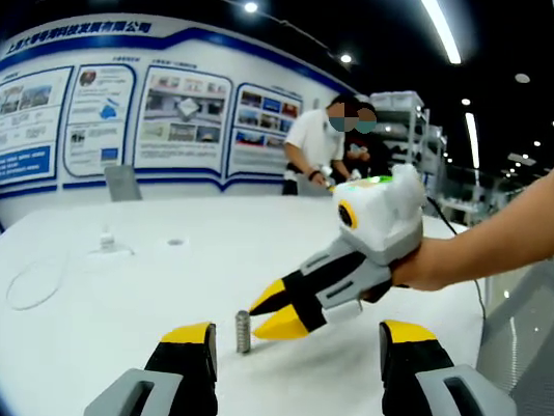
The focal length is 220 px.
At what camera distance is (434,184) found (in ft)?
9.662

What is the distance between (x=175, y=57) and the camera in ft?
5.503

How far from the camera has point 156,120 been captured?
5.831ft

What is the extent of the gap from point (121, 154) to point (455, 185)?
18.540ft

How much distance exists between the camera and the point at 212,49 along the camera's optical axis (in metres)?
1.868

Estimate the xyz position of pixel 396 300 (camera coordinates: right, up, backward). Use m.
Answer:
(0.210, -0.162, -0.321)

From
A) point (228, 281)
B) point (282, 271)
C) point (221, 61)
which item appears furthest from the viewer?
point (221, 61)

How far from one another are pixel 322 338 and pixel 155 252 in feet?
1.234

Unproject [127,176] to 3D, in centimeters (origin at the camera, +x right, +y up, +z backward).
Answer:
(-111.3, 24.6, -134.4)

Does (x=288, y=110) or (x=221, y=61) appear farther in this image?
(x=288, y=110)

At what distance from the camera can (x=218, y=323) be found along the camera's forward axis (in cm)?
24.9

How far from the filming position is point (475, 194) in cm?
320.2

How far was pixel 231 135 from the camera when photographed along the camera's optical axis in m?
2.321

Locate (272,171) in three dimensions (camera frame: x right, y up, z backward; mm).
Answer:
(-62, 463, -2780)

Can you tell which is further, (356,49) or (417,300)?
(356,49)

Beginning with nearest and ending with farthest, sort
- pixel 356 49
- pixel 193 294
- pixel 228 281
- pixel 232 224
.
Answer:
pixel 193 294, pixel 228 281, pixel 232 224, pixel 356 49

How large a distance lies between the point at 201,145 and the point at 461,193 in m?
4.893

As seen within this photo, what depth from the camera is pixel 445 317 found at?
0.833ft

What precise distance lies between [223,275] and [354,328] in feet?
0.779

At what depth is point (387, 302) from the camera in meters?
0.317

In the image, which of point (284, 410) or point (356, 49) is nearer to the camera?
point (284, 410)

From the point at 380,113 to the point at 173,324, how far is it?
9.654ft

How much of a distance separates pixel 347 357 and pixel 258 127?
2581mm
